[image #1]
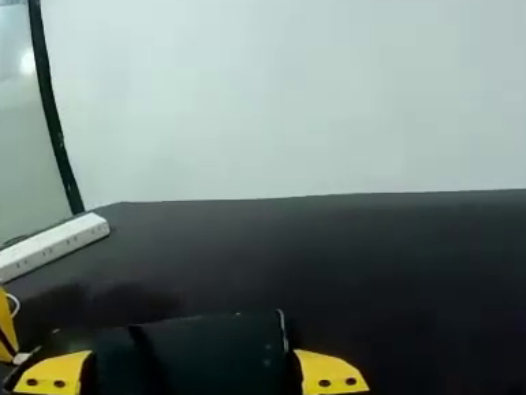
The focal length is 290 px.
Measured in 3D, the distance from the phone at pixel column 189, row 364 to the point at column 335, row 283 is 11.4 cm.
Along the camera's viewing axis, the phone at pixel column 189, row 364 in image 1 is 9.2 cm out.
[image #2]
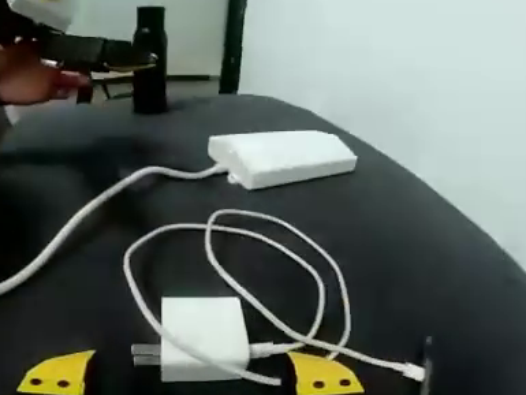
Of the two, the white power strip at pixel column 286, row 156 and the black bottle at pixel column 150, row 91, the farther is the black bottle.
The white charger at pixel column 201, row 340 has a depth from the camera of 13.0 cm.
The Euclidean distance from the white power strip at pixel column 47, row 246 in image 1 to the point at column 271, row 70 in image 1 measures 41.9 cm.
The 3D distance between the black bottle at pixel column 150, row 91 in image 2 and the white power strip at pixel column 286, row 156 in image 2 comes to 30.6 cm.
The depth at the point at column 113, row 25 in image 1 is 54.6 cm.
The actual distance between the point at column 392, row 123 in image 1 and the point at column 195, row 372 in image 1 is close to 33.7 cm.
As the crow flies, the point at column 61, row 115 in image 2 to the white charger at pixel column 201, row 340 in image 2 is 54.7 cm.
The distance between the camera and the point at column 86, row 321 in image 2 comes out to 14.3 cm.
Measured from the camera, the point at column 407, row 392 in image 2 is 14.9 cm away.
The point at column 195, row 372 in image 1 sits 8.7 cm from the camera.
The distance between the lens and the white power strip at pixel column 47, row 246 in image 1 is 33.0 cm.
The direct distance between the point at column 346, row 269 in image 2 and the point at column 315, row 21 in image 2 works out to 65.8 cm.
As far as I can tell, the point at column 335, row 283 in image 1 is 17.8 cm from the camera.
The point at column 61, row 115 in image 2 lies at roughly 45.7 cm from the camera.
